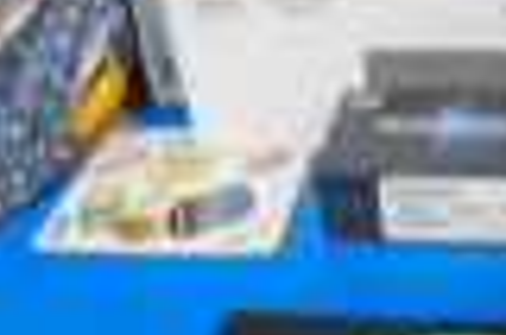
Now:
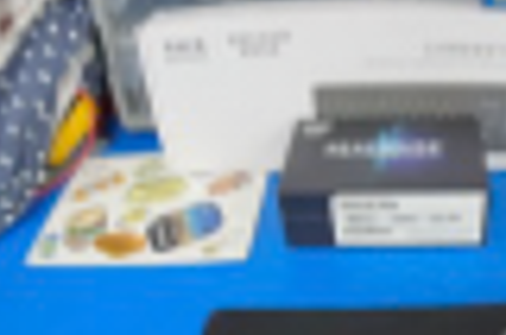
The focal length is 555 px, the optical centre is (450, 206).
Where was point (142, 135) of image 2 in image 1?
[174, 110]
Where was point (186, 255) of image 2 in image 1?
[207, 245]
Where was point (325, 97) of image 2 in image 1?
[378, 65]
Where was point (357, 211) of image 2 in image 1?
[410, 199]
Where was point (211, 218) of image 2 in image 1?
[242, 202]
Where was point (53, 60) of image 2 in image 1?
[75, 24]
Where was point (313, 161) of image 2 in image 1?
[360, 137]
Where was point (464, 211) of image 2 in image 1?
out of view
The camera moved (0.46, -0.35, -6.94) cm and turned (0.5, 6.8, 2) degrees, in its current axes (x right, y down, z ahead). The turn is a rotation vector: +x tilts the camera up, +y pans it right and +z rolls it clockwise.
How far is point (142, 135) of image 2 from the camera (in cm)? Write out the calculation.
Same point in image 1: (174, 110)
Lens distortion: too large to triangulate
Estimated depth ≈ 50.9 cm
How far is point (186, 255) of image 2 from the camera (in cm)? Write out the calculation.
Same point in image 1: (207, 245)
Lens distortion: too large to triangulate
Estimated depth ≈ 38.3 cm
